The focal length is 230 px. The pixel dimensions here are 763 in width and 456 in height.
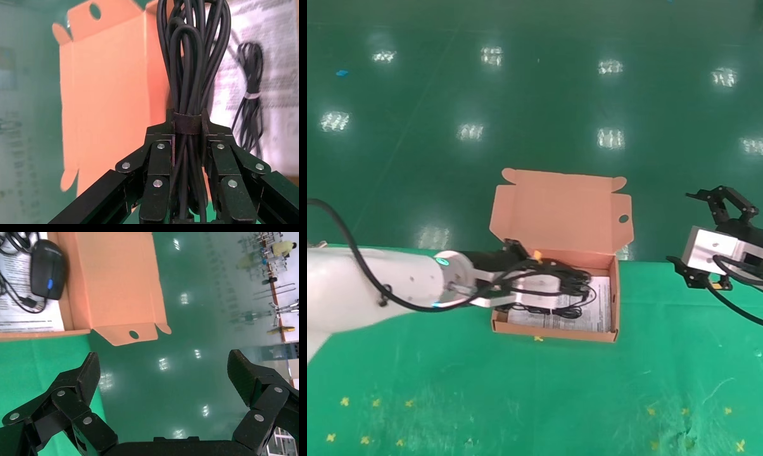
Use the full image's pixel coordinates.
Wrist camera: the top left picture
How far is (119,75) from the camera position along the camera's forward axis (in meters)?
0.357

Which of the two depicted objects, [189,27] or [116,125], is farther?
[116,125]

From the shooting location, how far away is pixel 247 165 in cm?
10.5

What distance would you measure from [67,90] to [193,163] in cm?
37.5

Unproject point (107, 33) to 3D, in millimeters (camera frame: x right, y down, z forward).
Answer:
(-64, -122, 370)

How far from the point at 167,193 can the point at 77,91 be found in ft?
1.253

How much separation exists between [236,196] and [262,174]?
0.023 m

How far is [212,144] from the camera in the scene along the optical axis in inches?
4.77

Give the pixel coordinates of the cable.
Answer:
(190,50)

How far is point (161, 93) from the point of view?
318mm

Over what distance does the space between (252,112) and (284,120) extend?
0.033 metres

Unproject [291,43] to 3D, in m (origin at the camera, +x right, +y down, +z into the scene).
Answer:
(0.140, -0.068, 0.216)

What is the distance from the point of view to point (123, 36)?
345 mm

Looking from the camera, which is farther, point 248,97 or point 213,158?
point 248,97

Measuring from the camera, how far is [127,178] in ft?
0.338

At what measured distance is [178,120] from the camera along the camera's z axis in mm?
147

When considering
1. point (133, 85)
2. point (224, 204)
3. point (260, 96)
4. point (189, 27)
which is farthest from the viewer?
point (133, 85)

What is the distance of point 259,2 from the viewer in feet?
0.765
